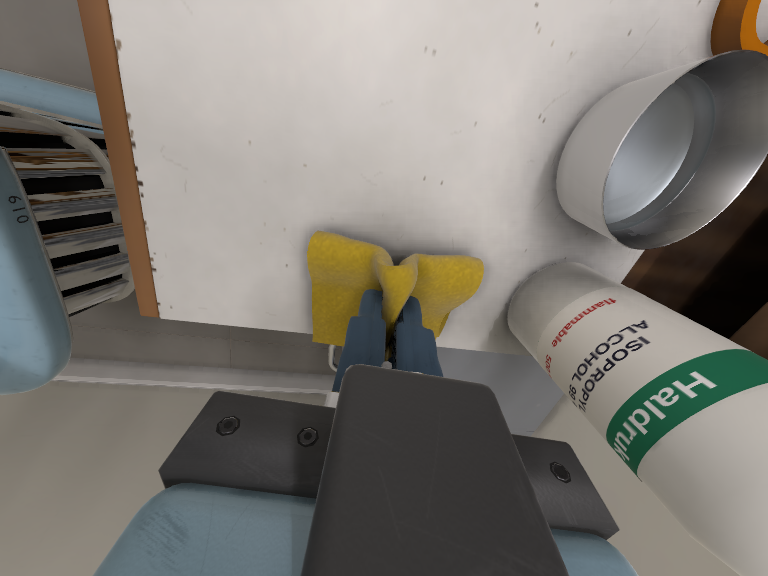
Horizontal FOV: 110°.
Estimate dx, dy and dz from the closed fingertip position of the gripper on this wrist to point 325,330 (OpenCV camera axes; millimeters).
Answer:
(-41, 14, 22)

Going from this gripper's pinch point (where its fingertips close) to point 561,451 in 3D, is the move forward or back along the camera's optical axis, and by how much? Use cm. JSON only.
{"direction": "back", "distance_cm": 8.7}

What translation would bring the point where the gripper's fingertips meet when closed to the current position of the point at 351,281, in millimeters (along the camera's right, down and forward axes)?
(-21, -18, 1)

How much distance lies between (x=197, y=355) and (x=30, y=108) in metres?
0.843

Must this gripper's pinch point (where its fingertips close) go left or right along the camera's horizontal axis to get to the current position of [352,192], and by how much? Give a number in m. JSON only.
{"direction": "left", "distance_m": 0.020}

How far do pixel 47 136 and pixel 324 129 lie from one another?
0.629 meters

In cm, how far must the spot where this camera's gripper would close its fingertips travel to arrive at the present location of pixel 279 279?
7.1

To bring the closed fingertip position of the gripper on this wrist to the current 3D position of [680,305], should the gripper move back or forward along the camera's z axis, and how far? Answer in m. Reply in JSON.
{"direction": "forward", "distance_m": 0.075}

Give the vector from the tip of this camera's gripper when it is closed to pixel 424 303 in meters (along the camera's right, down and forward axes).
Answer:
(0.023, -0.005, 0.013)

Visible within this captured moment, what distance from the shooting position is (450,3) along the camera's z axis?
0.118m

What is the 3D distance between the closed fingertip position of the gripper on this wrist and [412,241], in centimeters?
4.8

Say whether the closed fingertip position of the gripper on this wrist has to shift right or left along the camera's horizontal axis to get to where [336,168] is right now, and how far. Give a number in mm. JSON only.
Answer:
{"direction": "left", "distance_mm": 27}

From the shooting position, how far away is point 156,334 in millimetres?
1024

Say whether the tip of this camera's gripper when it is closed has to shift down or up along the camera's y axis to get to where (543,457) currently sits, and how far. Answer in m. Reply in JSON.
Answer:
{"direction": "down", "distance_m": 0.028}

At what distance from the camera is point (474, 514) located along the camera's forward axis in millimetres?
35

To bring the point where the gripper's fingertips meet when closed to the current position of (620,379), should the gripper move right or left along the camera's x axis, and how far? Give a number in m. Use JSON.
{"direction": "right", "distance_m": 0.106}

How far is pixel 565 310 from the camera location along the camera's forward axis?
0.159 meters

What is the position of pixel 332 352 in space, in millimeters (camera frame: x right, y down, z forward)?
(-89, 111, 466)

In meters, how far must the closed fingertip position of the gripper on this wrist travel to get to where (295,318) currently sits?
0.069

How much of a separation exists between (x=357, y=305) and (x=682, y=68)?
0.182 m
